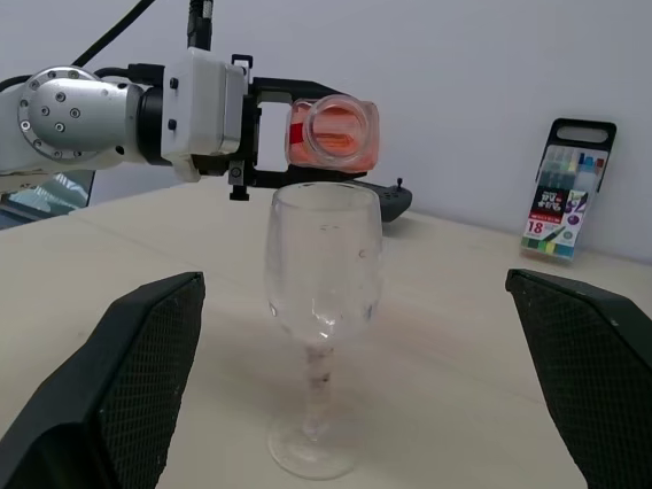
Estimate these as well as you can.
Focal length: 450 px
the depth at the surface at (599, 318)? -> approximately 7.4 cm
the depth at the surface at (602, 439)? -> approximately 7.2 cm
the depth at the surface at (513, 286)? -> approximately 10.5 cm
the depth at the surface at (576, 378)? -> approximately 7.9 cm
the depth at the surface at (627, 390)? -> approximately 6.7 cm
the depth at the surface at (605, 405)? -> approximately 7.2 cm
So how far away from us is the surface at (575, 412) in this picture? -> approximately 7.9 cm
